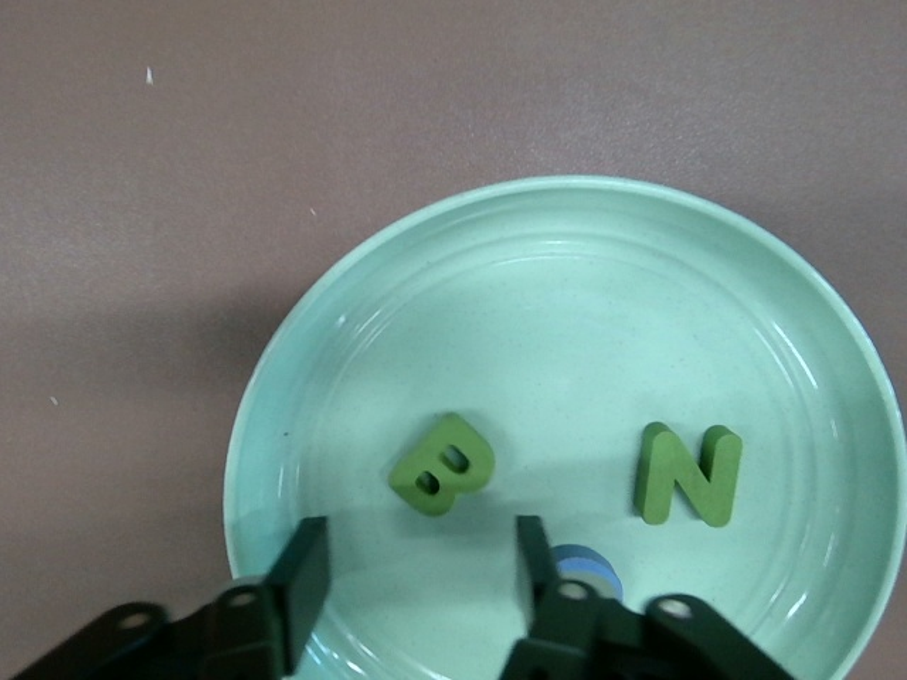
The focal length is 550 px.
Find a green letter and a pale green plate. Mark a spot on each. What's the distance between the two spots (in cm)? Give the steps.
Green letter: at (706, 482), depth: about 17.4 cm
Pale green plate: at (569, 312), depth: about 17.0 cm
Difference in the image plane: about 7.0 cm
Depth difference = 17.4 - 17.0 = 0.4 cm
Straight-line distance = sqrt(difference in the image plane^2 + depth difference^2) = sqrt(7.0^2 + 0.4^2) = 7.0 cm
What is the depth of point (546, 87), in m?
0.164
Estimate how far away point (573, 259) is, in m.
0.166
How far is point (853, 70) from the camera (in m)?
0.161
